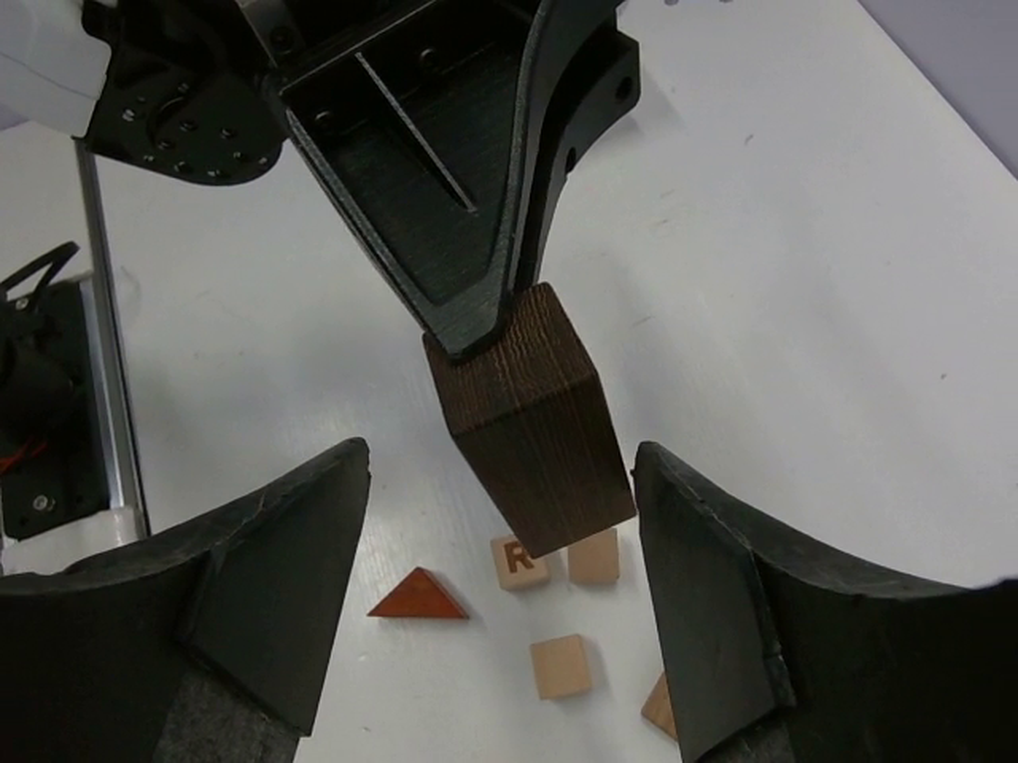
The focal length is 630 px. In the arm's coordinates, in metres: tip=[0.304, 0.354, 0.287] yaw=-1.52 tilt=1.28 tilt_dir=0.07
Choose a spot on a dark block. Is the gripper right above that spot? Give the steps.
Dark block: pixel (525, 409)
Where the gripper would land: (499, 455)
Error right in the picture ≈ 0.009 m
Error up in the picture ≈ -0.001 m
Picture right, in the arm's axes = (cos(yaw), sin(yaw)) = (cos(-1.52), sin(-1.52)) = (0.051, -0.999)
Picture up, in the arm's axes = (-sin(yaw), cos(yaw)) = (0.999, 0.051)
Move = error right × picture right + error up × picture up = 0.009 × (0.051, -0.999) + (-0.001) × (0.999, 0.051) = (-0.001, -0.009) m
New position = tip + move = (0.304, 0.354) + (-0.001, -0.009) = (0.303, 0.345) m
Length of the move = √((-0.001)² + (-0.009)²) = 0.009 m
Lined up (within 0.02 m)? 0.009 < 0.02, so yes
